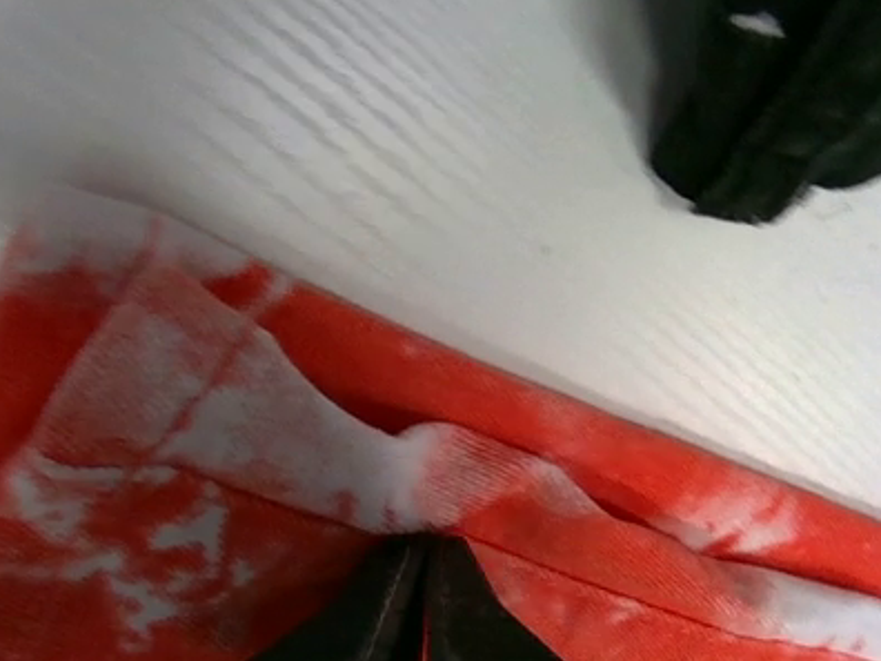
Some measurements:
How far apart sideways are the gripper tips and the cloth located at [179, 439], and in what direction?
Left 3.4 cm.
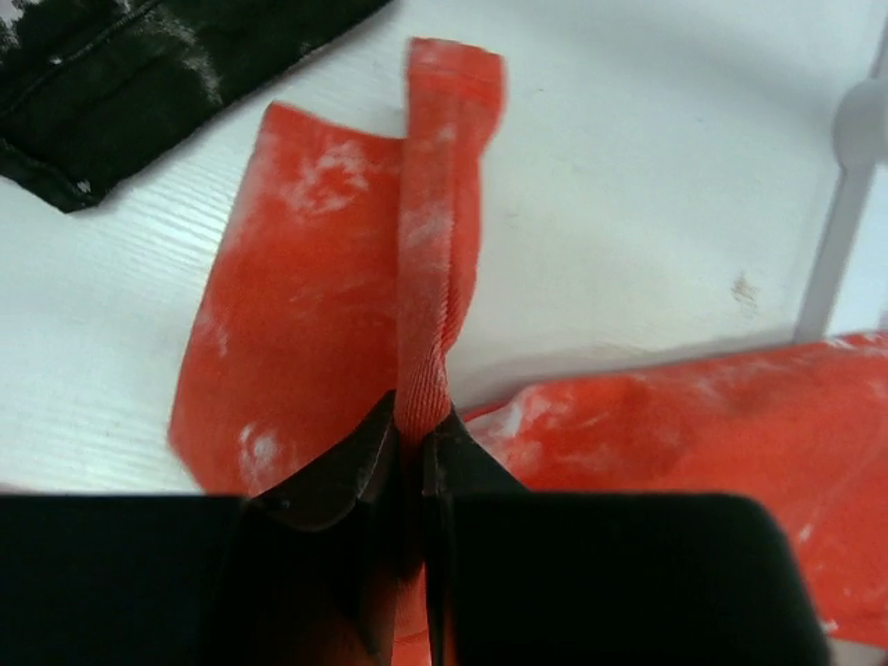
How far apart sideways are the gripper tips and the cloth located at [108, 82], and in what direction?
Left 10.8 cm.
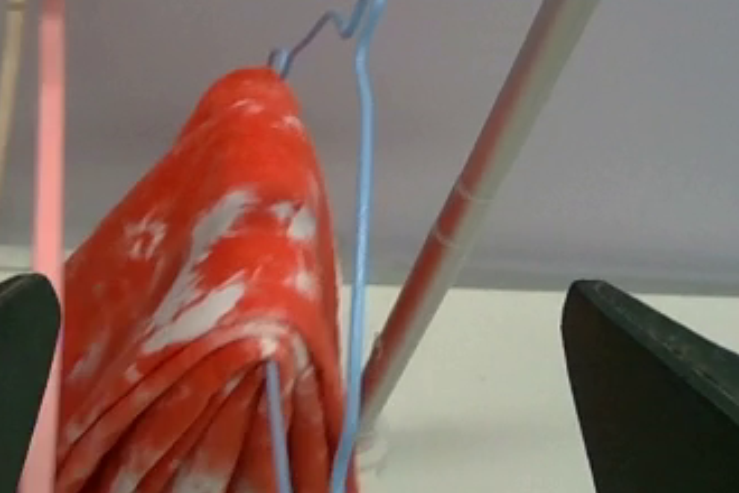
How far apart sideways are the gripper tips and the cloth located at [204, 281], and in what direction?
Left 5.5 cm.
